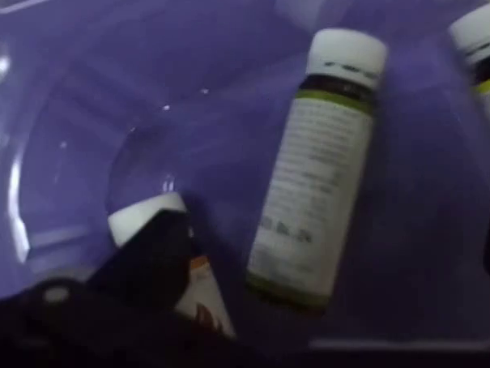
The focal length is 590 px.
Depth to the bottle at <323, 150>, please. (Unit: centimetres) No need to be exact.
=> The bottle at <323, 150> sits about 16 centimetres away.
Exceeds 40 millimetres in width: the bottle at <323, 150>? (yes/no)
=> No
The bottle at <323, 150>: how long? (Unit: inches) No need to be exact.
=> That's around 3 inches.
